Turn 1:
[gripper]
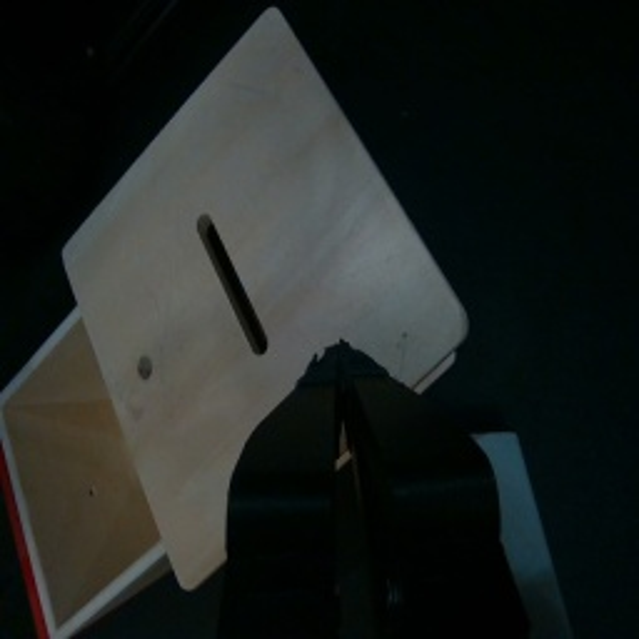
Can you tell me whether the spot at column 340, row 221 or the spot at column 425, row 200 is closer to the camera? The spot at column 340, row 221.
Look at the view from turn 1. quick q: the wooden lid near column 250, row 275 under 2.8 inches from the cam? No.
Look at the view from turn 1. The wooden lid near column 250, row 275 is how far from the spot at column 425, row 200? 5.8 inches.
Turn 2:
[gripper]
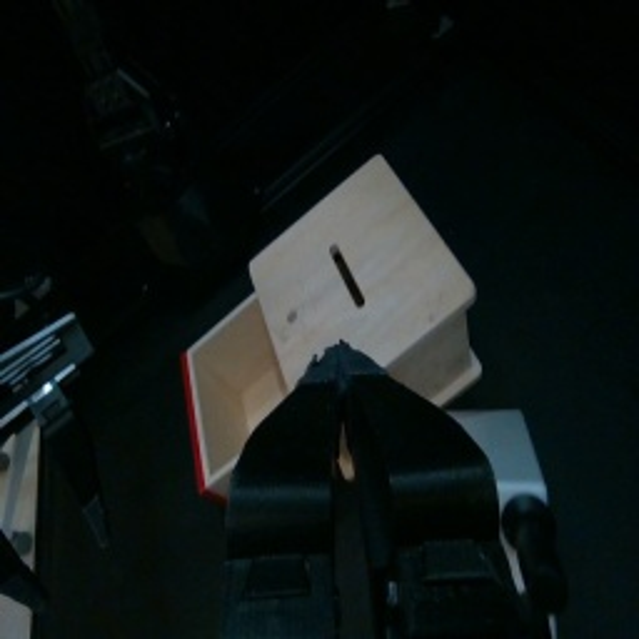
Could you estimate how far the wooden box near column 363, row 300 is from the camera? 12.7 inches.
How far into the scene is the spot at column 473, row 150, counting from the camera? 18.5 inches.
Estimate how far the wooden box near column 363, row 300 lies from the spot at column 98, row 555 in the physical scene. 14.9 inches.
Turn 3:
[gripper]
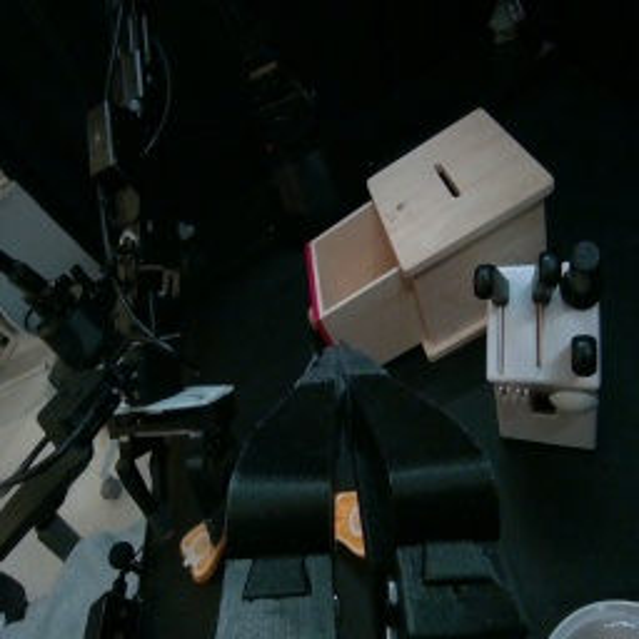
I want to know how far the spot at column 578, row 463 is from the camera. 13.2 inches.
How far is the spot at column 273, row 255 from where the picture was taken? 27.7 inches.
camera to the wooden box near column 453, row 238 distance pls 14.8 inches.
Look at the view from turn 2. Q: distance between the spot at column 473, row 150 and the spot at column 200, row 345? 14.0 inches.
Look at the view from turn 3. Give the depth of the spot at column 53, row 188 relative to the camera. 28.8 inches.
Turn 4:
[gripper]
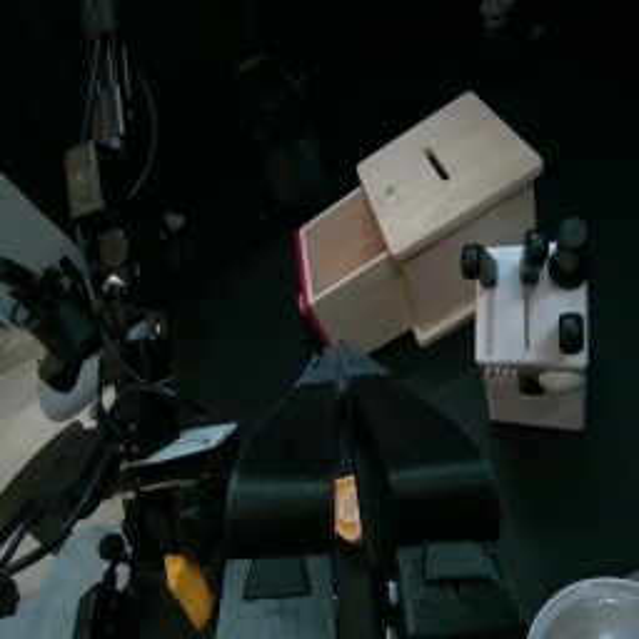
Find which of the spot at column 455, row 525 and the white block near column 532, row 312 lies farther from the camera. The white block near column 532, row 312.
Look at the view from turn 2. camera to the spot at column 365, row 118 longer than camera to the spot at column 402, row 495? Yes.
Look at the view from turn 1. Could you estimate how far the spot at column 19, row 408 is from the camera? 9.3 inches.
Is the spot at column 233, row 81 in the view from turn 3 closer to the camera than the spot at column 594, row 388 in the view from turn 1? No.
